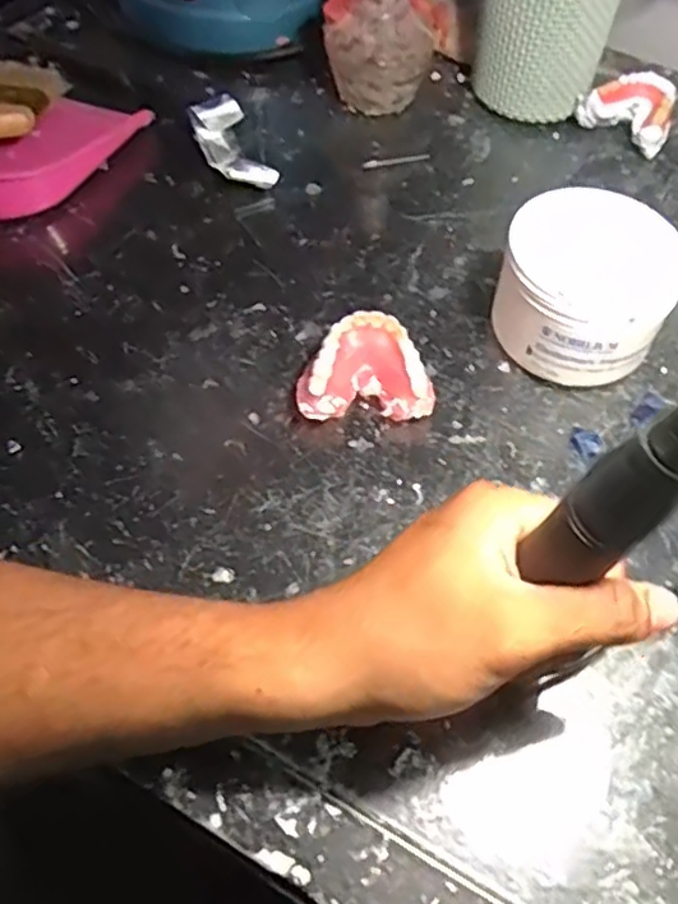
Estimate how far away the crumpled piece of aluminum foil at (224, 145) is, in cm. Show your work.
Edges: (211, 97), (265, 189)
True size ≈ 6.8 cm
Apparent size = √((265 − 211)² + (189 − 97)²) = 107 px
Focal length ≈ 750 px
Depth = focal length × true size / apparent size = 750 × 6.8 / 107 = 47.7 cm
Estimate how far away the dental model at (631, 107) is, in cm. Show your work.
Edges: (580, 98), (666, 140)
True size ≈ 6.9 cm
Apparent size = √((666 − 580)² + (140 − 98)²) = 96 px
Depth = focal length × true size / apparent size = 750 × 6.9 / 96 = 53.9 cm
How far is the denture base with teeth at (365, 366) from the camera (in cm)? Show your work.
Edges: (295, 391), (435, 392)
True size ≈ 7.2 cm
Apparent size = √((435 − 295)² + (392 − 391)²) = 140 px
Depth = focal length × true size / apparent size = 750 × 7.2 / 140 = 38.6 cm
